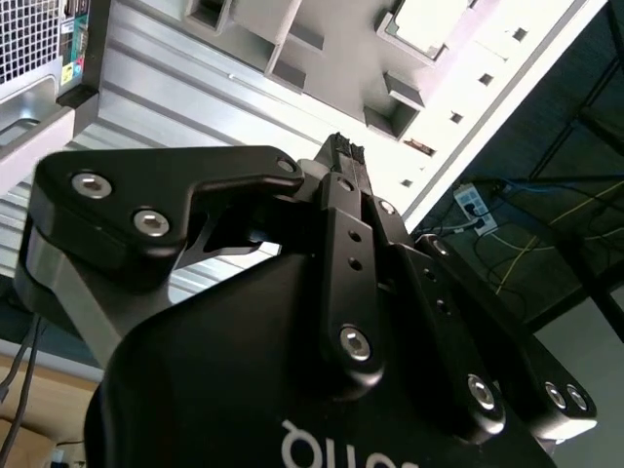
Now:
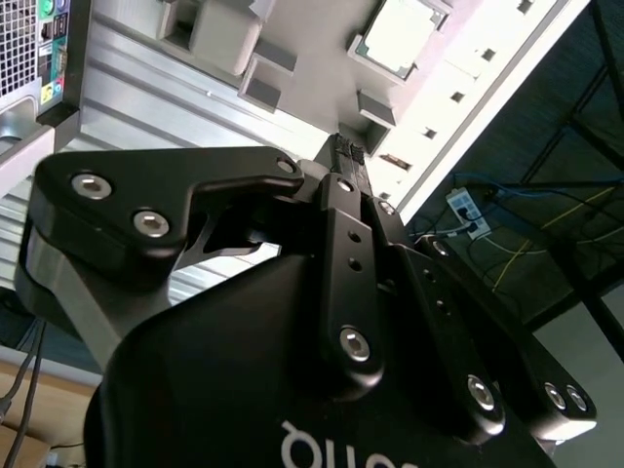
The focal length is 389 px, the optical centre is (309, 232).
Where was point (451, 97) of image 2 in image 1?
[480, 80]
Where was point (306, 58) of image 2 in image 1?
[335, 37]
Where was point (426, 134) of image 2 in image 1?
[452, 118]
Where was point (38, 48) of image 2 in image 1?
[61, 25]
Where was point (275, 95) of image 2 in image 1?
[300, 77]
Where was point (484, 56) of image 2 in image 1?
[515, 36]
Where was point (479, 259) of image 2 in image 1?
[485, 256]
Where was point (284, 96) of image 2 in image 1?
[309, 78]
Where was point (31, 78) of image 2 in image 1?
[53, 56]
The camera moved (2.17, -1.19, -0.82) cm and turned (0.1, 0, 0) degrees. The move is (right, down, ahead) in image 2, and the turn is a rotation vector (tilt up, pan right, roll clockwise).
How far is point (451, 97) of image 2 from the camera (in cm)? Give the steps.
Match in image 1: (480, 80)
Lens distortion: small
Without the rotation = (480, 80) rotated by (-0.1, 0, 0) degrees = (480, 81)
Shift in x = 480 - 451 = 29 px
Pixels from centre = 480 - 309 = 171 px
Depth = (focal length * move right - pixels from centre * move ahead) / shift = (389 * 2.17 - 171 * (-0.82)) / 29 = (844.13 - (-140.22)) / 29 = 984.35 / 29 = 33.9 cm
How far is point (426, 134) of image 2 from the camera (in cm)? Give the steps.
Match in image 1: (452, 118)
Lens distortion: small
Without the rotation = (452, 118) rotated by (-0.1, 0, 0) degrees = (452, 119)
Shift in x = 452 - 426 = 26 px
Pixels from centre = 452 - 309 = 143 px
Depth = (focal length * move right - pixels from centre * move ahead) / shift = (389 * 2.17 - 143 * (-0.82)) / 26 = (844.13 - (-117.26)) / 26 = 961.39 / 26 = 37.0 cm
